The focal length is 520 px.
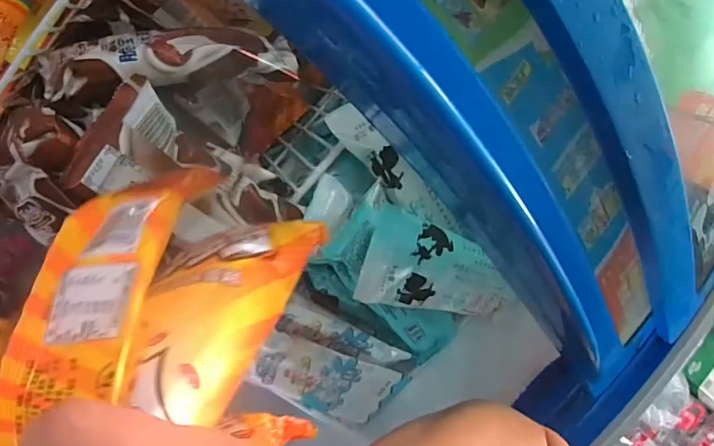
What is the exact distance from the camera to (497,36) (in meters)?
0.20

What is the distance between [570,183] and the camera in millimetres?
251

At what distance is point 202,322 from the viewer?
0.14 metres

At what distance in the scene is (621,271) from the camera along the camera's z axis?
31.1 cm

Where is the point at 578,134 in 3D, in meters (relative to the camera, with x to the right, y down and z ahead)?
(0.113, -0.043, 0.241)

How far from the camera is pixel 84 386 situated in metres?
0.12

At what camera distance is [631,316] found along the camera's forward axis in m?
0.35

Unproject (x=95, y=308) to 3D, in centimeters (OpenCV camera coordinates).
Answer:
(-7.7, 2.6, 13.9)

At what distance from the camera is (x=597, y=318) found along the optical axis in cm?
32.2

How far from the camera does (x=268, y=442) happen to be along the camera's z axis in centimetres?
15.8

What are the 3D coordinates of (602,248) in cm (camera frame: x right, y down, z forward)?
(14.8, 1.3, 28.6)

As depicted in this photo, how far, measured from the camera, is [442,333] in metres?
0.47
